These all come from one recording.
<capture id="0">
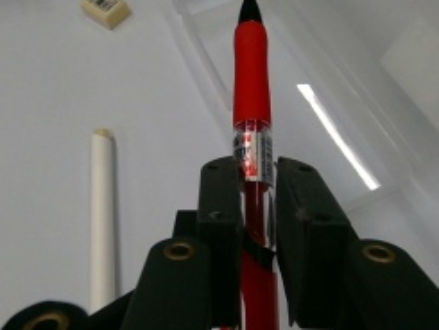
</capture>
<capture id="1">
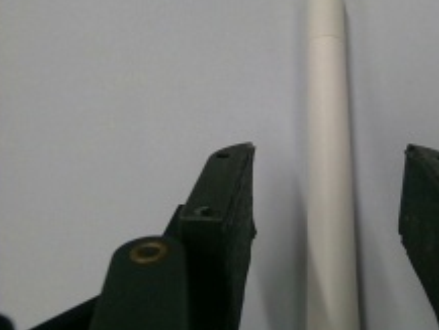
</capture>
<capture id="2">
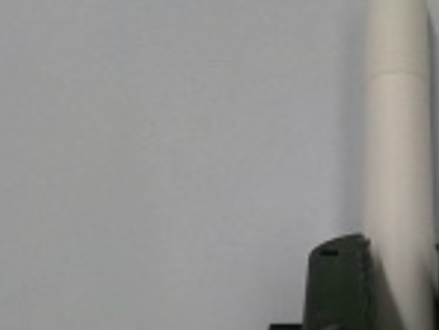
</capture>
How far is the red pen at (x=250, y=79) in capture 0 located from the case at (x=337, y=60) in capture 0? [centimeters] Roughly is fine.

Best guess: 17 cm.

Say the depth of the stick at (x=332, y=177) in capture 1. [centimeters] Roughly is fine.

12 cm.

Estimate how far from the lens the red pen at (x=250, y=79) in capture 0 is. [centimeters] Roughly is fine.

It's 10 cm away.

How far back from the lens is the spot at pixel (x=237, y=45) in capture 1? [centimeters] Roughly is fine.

Close to 15 cm.

